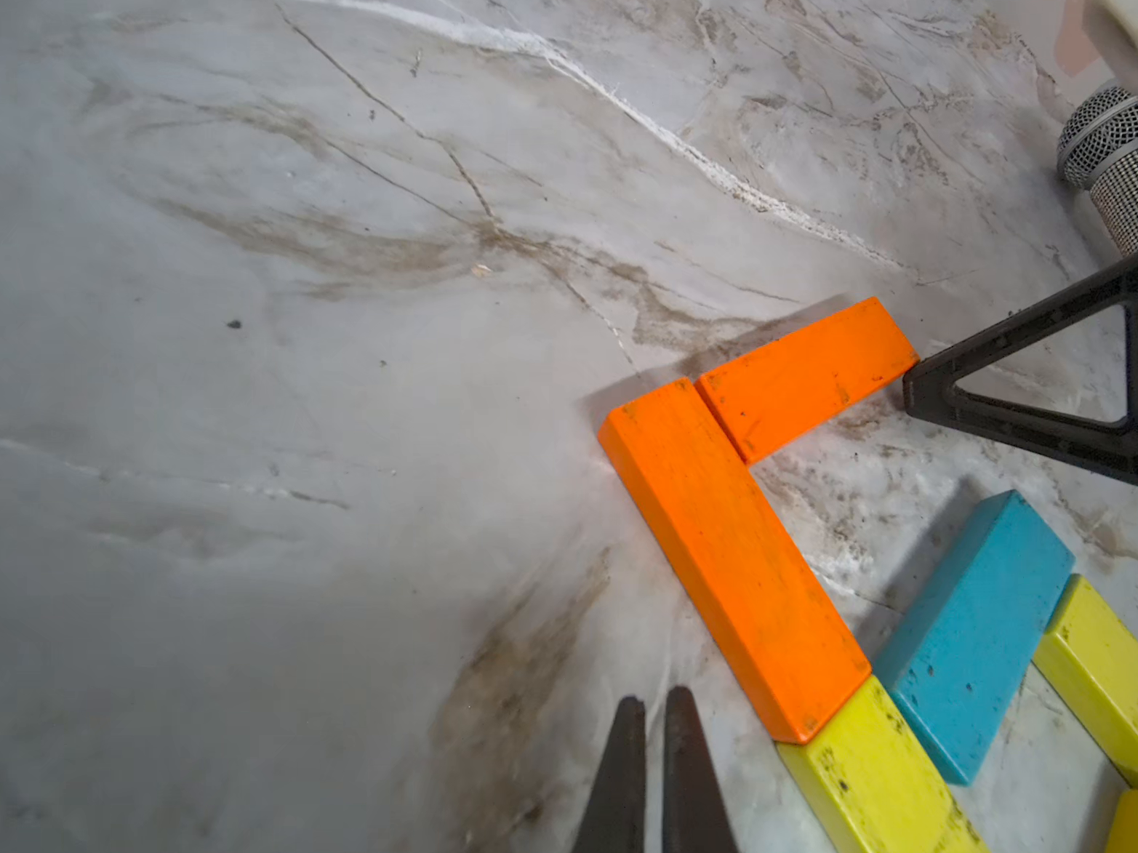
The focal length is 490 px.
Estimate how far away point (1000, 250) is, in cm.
25.4
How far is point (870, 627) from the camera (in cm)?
14.7
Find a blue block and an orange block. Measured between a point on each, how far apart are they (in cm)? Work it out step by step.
Blue block: at (958, 652), depth ≈ 13.6 cm
Orange block: at (788, 646), depth ≈ 12.1 cm
Difference in the image plane ≈ 5.3 cm
Depth difference = 13.6 - 12.1 = 1.5 cm
Total distance = sqrt(difference in the image plane^2 + depth difference^2) = sqrt(5.3^2 + 1.5^2) = 5.5 cm
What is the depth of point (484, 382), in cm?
13.7
